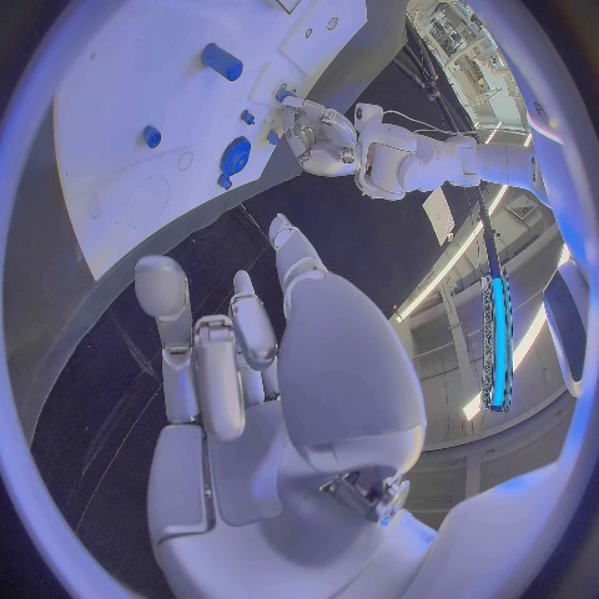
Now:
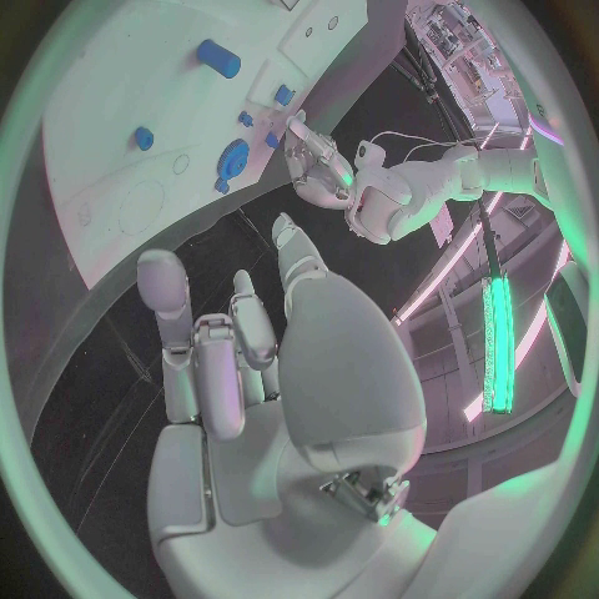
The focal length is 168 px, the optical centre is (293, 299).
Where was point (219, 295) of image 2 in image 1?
[220, 290]
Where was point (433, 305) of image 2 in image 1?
[434, 303]
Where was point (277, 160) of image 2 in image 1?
[278, 157]
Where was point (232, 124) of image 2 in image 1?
[235, 122]
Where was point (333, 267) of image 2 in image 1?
[332, 267]
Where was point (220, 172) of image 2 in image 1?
[222, 169]
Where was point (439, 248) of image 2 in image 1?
[441, 246]
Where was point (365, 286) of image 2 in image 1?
[365, 282]
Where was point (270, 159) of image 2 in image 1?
[271, 155]
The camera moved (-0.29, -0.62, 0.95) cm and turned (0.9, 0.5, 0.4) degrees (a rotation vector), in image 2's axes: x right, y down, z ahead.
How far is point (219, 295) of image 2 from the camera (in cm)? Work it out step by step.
In image 1: (220, 290)
Lens distortion: small
With the camera's turn undone = (220, 290) rotated by (-0.9, -0.5, -0.4) degrees = (218, 293)
Disparity in y = 293 - 295 = -2 px, too small to triangulate
Depth ≈ 74.4 cm
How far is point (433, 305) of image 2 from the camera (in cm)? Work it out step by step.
In image 1: (434, 303)
Lens distortion: too large to triangulate
Depth ≈ 223.1 cm
